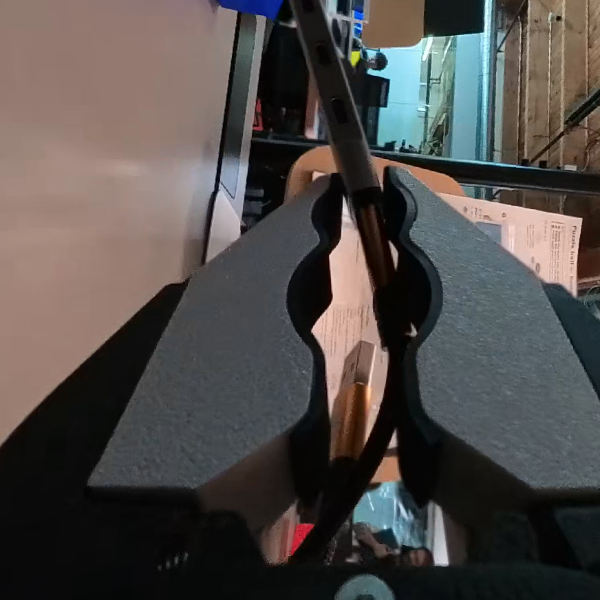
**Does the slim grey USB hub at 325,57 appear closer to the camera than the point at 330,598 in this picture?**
no

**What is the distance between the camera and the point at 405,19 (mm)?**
The point at 405,19 appears at a camera distance of 1933 millimeters.

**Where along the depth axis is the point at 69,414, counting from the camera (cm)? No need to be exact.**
The range from the camera to the point at 69,414 is 8 centimeters.

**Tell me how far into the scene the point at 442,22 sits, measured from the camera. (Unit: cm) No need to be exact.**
The distance between the lens and the point at 442,22 is 189 centimeters.

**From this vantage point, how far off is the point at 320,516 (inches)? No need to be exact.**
From where the picture was taken, the point at 320,516 is about 5 inches away.

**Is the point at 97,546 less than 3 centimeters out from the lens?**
no

